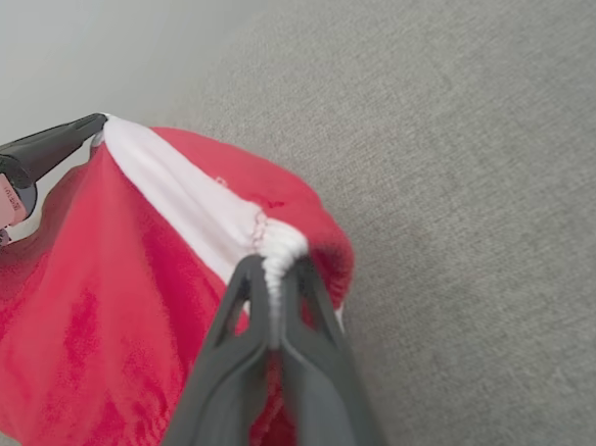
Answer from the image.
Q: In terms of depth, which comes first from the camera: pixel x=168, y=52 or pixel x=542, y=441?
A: pixel x=542, y=441
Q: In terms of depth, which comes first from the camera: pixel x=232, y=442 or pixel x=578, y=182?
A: pixel x=232, y=442
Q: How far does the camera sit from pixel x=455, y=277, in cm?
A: 13.2 centimetres
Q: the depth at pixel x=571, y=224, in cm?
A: 12.1 centimetres
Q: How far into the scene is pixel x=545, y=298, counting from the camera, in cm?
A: 11.7 centimetres
